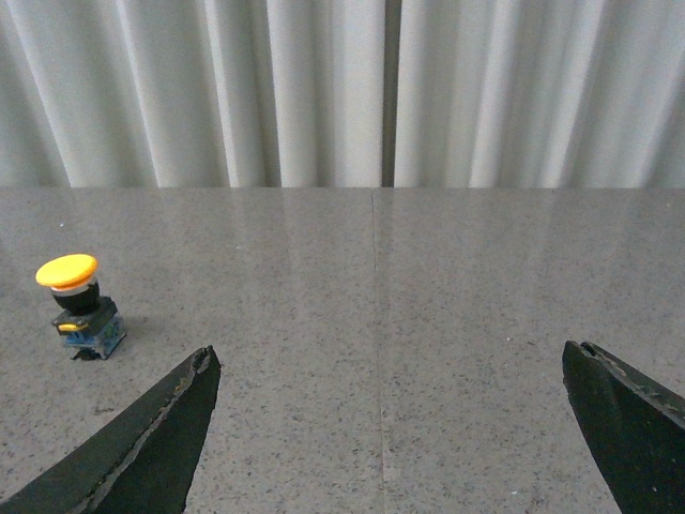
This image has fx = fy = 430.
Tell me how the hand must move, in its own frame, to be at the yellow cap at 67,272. 8.0 in left, 3.4 in down, 7.0 in forward
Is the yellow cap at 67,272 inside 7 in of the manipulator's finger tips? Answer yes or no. no
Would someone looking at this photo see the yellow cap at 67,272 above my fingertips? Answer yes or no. yes
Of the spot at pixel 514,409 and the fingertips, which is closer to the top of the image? the fingertips
